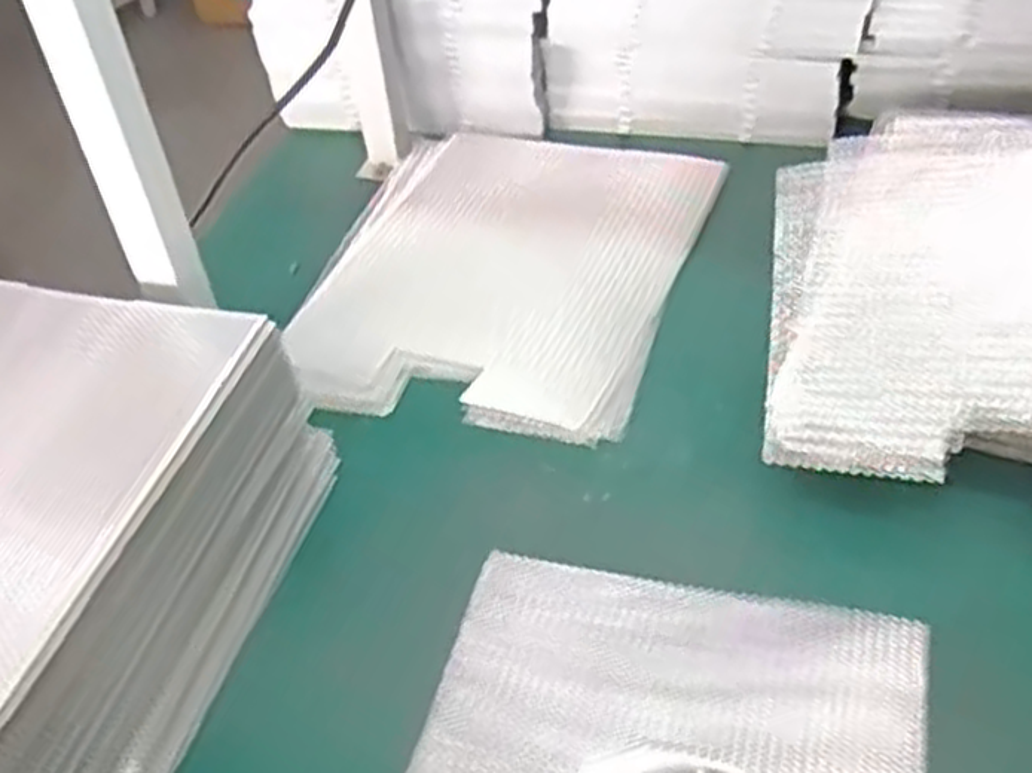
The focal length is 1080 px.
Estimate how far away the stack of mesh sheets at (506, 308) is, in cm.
85.2
